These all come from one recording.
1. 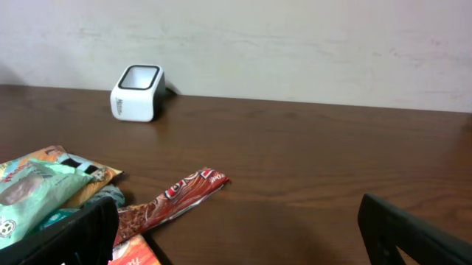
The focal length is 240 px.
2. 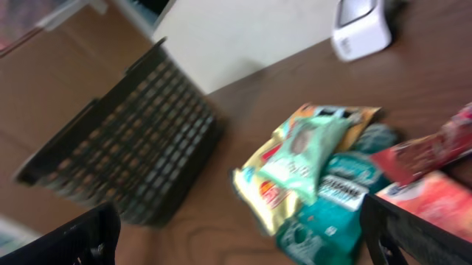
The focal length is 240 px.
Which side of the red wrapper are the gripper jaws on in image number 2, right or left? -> left
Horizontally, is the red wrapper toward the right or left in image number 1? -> left
